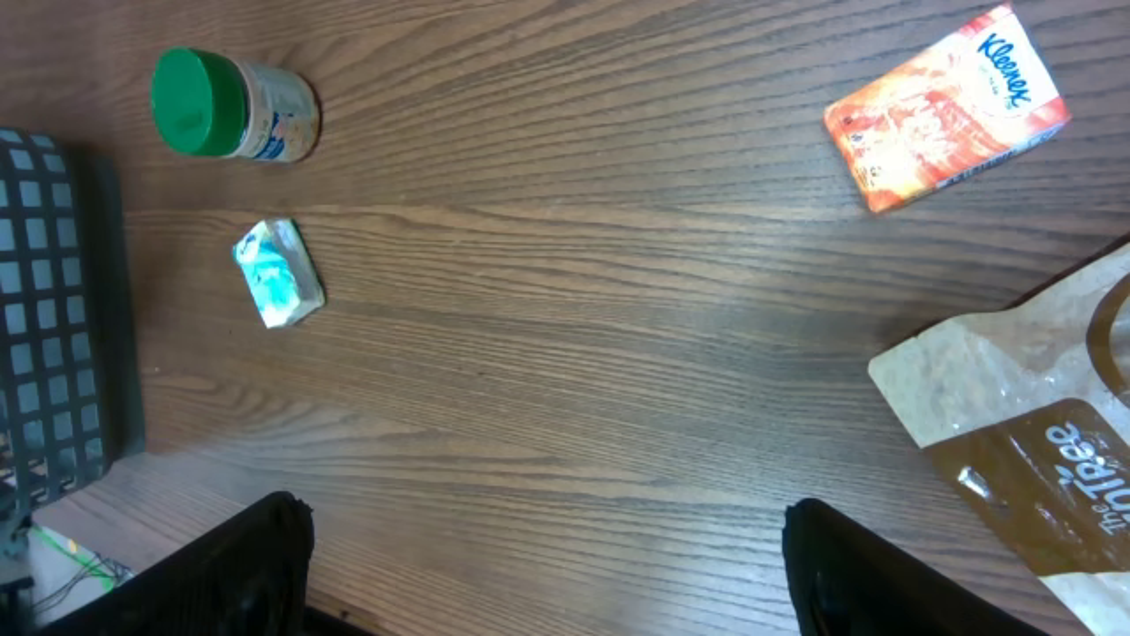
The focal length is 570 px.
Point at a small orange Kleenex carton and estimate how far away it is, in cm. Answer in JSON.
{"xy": [949, 108], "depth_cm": 23.1}
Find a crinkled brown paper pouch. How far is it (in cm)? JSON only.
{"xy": [1042, 424], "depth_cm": 21.8}
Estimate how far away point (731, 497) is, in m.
0.330
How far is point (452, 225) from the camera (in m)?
0.388
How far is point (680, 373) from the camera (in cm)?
33.2
